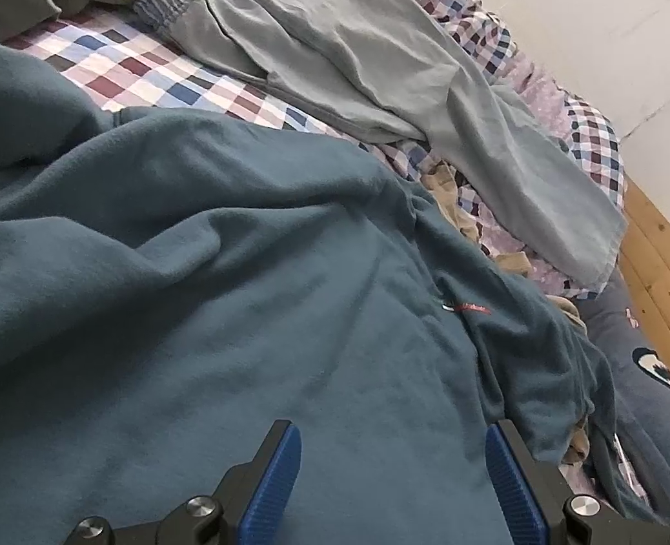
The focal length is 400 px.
### For the log: distance between the spot at pixel (563,239) and the spot at pixel (74,145)? In centimetres, please. No need to be exact.
Looks like 70 centimeters.

### From this vantage point, how far off is the spot at pixel (287,272)? In centimetres, please. No need to be exact.
The depth is 22 centimeters.

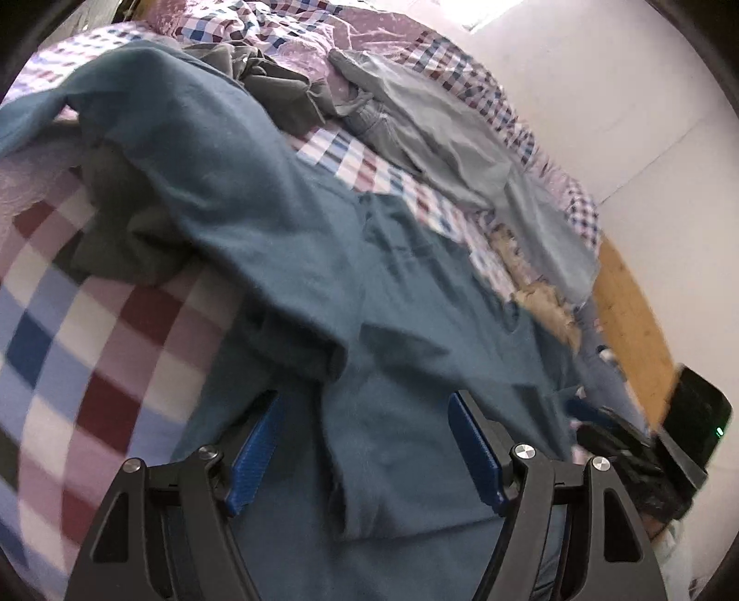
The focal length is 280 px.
### For the log: distance between the spot at pixel (386,408) and the spot at pixel (422,298)? In centimetres, please. No need to be exact.
Looks like 14 centimeters.

### From this vantage point, how far off is the spot at pixel (399,191)? In centimetres, please. No need to be exact.
The depth is 37 centimeters.

